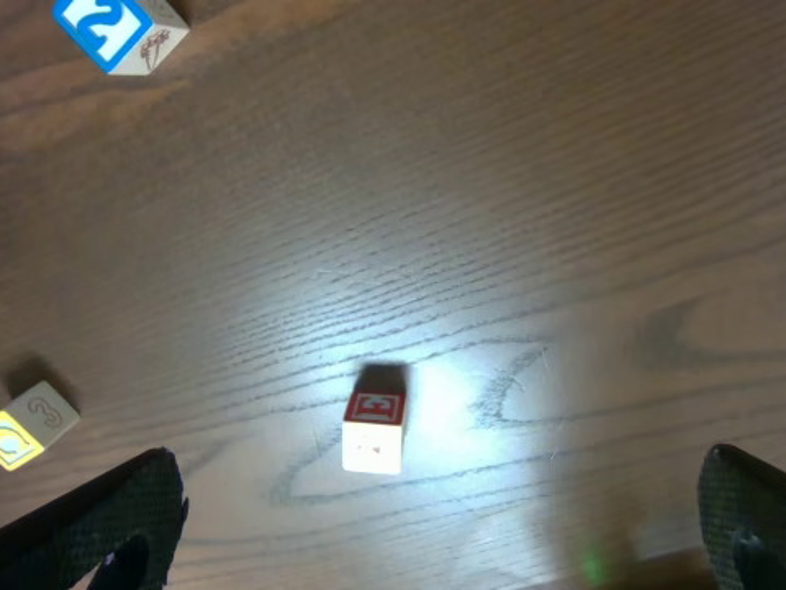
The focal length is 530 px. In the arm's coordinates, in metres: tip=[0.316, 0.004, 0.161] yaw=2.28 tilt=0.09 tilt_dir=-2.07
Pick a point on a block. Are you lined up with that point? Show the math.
Block: at (23, 428)
Spot straight below the gripper: (446, 243)
Error right in the image ~ -0.220 m
Error up in the image ~ -0.096 m
Image right, in the arm's axes = (cos(yaw), sin(yaw)) = (cos(2.28), sin(2.28)) = (-0.651, 0.759)
Image up, in the arm's axes = (-sin(yaw), cos(yaw)) = (-0.759, -0.651)
Move = error right * image right + error up * image up = -0.220 * (-0.651, 0.759) + (-0.096) * (-0.759, -0.651) = (0.216, -0.104) m
Target = tip + move = (0.316, 0.004) + (0.216, -0.104) = (0.532, -0.100) m
Length of the move = sqrt(0.216**2 + (-0.104)**2) = 0.240 m
Lined up (within 0.02 m)? 0.240 >= 0.02, so no
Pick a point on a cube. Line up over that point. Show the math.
Cube: at (374, 420)
Spot straight below the gripper: (446, 243)
Error right in the image ~ -0.035 m
Error up in the image ~ -0.085 m
Image right, in the arm's axes = (cos(yaw), sin(yaw)) = (cos(2.28), sin(2.28)) = (-0.651, 0.759)
Image up, in the arm's axes = (-sin(yaw), cos(yaw)) = (-0.759, -0.651)
Move = error right * image right + error up * image up = -0.035 * (-0.651, 0.759) + (-0.085) * (-0.759, -0.651) = (0.087, 0.029) m
Target = tip + move = (0.316, 0.004) + (0.087, 0.029) = (0.403, 0.033) m
Length of the move = sqrt(0.087**2 + 0.029**2) = 0.092 m
Already lined up (within 0.02 m)? 0.092 >= 0.02, so no
